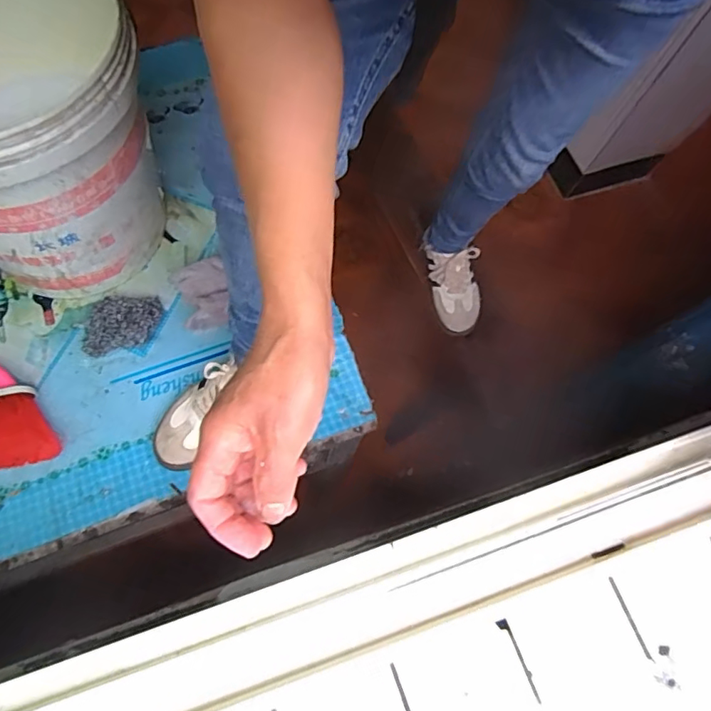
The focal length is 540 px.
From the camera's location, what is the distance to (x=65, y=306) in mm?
724

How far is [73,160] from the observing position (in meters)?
0.503

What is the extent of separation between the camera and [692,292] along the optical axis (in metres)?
1.494

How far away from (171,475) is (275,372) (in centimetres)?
46.3

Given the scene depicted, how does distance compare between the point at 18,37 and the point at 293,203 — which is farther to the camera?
the point at 18,37

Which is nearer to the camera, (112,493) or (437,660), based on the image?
(112,493)

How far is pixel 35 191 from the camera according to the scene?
50.2cm

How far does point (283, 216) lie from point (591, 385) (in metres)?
1.029

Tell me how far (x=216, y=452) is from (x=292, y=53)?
21.9cm

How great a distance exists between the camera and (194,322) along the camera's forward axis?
0.711 m

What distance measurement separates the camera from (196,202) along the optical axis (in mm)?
807

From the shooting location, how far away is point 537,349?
1595 millimetres

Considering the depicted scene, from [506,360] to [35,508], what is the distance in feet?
4.199

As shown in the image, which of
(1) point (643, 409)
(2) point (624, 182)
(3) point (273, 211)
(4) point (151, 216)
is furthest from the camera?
(2) point (624, 182)

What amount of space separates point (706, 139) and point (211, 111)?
1.354m

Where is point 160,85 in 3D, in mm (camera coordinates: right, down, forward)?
(-335, -463, 875)

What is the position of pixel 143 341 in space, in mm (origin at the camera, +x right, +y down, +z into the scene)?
(-290, -20, 704)

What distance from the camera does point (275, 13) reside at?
0.283 m

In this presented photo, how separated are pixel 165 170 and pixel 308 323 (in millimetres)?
672

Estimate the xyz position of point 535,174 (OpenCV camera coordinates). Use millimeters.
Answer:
(213, -221, 685)

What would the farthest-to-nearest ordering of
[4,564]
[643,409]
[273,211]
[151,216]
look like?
1. [643,409]
2. [151,216]
3. [4,564]
4. [273,211]

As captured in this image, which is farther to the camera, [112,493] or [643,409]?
[643,409]

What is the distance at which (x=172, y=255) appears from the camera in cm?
77.3
